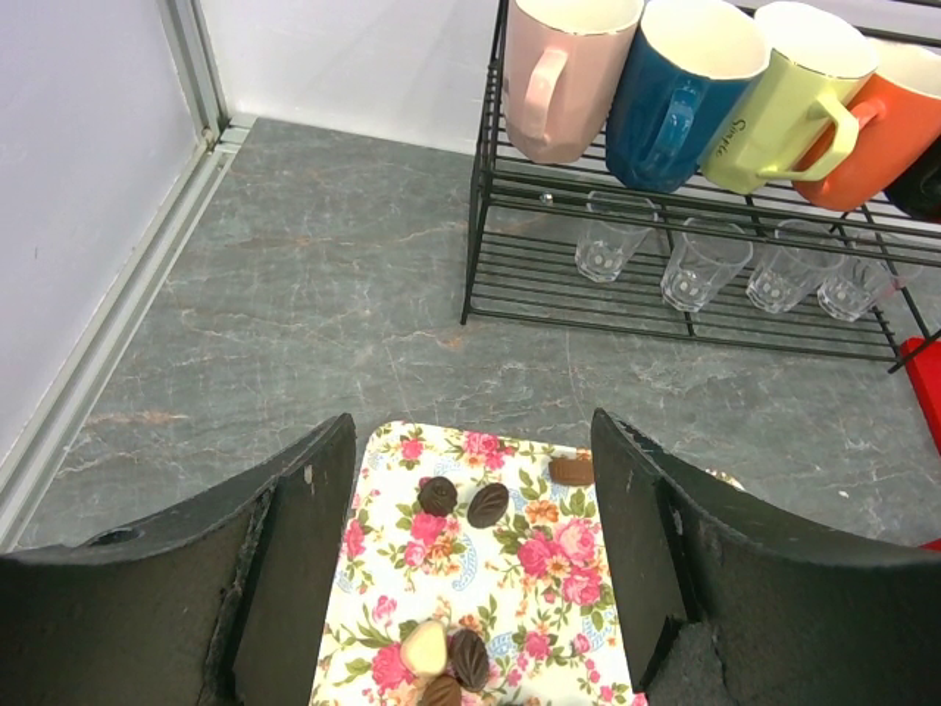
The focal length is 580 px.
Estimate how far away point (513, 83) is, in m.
0.380
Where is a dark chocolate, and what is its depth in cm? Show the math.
Pixel: (438, 493)
Edges: (418, 496), (456, 496)
Size in the image = 456 − 418 = 38 px
Physical size ≈ 2.8 cm
Distance from the camera = focal length × physical size ÷ size in the image = 580 × 2.8 ÷ 38 = 42.7 cm
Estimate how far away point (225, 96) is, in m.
0.649
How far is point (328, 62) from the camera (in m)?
0.608
